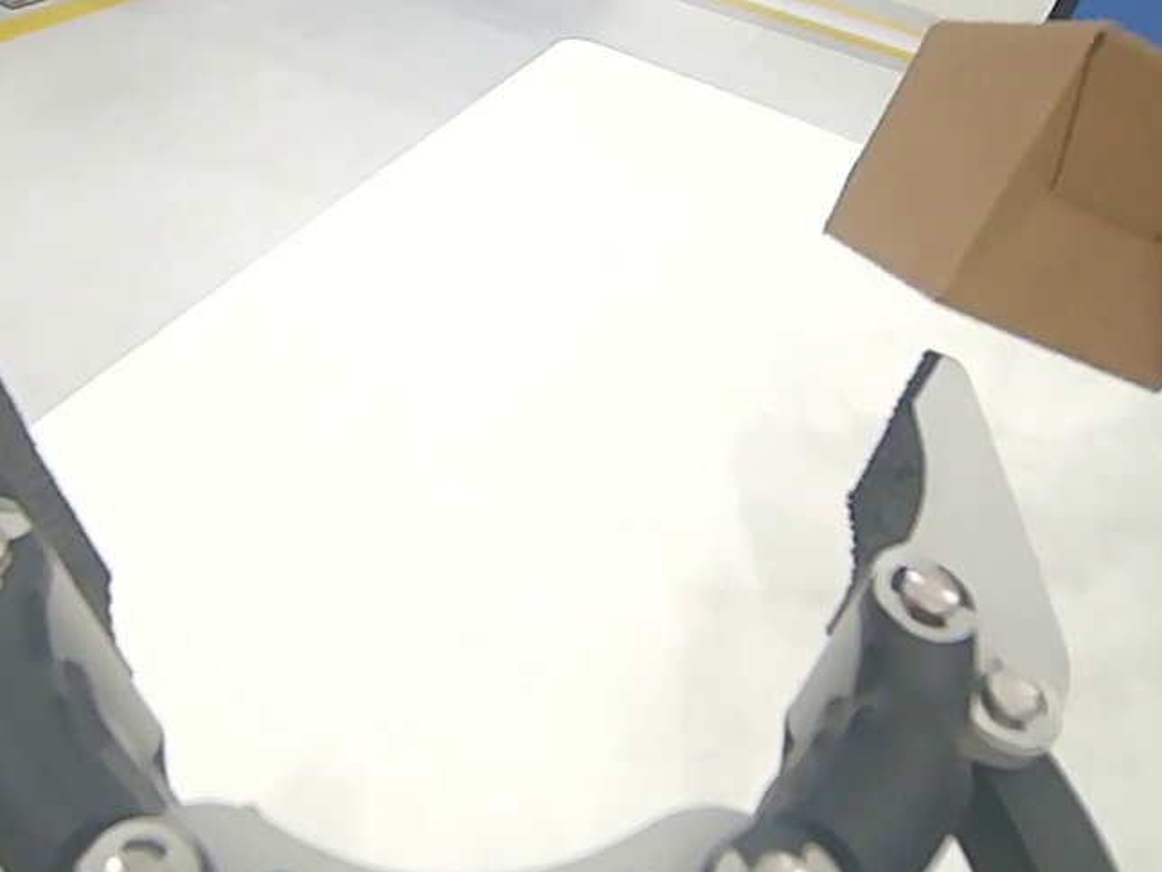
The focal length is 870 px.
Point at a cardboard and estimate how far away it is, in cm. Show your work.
Location: (1058, 180)
Endpoints: (991, 323), (1147, 44)
Apparent size = √((1147 - 991)² + (323 - 44)²) = 320 px
True size ≈ 8.1 cm
Depth = focal length × true size / apparent size = 870 × 8.1 / 320 = 22.0 cm
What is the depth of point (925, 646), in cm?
7.5
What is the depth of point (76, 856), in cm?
6.1
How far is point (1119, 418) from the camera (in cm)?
48.1
